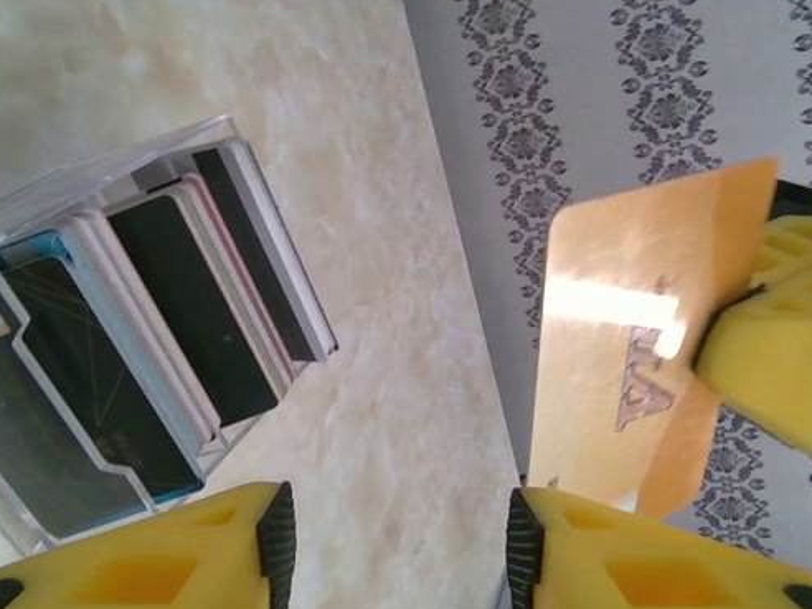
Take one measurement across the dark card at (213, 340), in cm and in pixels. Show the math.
Physical size ≈ 8.2 cm
Endpoints: (139, 205), (254, 415)
Size in the image = √((254 - 139)² + (415 - 205)²) = 239 px
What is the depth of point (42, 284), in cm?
17.6
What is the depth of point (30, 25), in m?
0.239
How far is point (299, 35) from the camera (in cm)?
41.3
